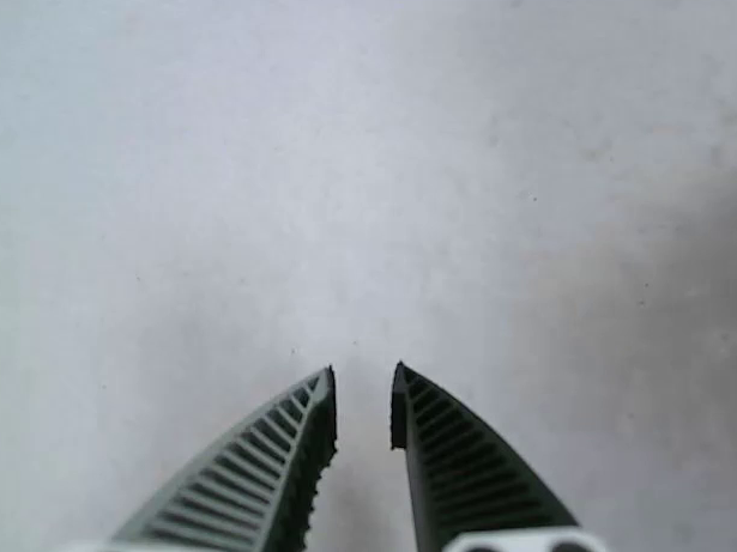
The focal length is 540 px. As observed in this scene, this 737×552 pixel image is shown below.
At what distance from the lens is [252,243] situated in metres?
0.222

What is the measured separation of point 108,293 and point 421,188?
13.9cm

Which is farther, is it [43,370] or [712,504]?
[43,370]

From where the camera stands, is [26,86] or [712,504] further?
[26,86]

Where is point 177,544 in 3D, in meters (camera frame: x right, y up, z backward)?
(-0.027, -0.038, -0.078)

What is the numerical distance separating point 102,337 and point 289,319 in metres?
0.082

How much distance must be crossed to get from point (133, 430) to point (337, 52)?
0.585 feet

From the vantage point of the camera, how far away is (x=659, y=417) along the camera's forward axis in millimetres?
173

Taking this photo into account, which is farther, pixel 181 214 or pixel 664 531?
pixel 181 214

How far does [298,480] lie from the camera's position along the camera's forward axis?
97 mm

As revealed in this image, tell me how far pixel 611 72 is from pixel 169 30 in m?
0.201

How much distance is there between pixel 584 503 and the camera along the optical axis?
17.1 centimetres

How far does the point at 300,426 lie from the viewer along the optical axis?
10.6 cm

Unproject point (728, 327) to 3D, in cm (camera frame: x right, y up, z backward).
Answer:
(11.3, -1.6, -17.5)

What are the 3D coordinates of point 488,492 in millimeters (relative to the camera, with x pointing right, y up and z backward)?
(19, -35, -90)

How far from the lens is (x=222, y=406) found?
0.671ft

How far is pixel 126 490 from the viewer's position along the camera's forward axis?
0.669ft

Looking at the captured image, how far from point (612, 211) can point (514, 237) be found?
3.4cm

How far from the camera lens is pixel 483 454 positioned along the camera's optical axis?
98mm

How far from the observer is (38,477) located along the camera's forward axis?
0.213 meters

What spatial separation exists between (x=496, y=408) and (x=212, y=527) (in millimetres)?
122
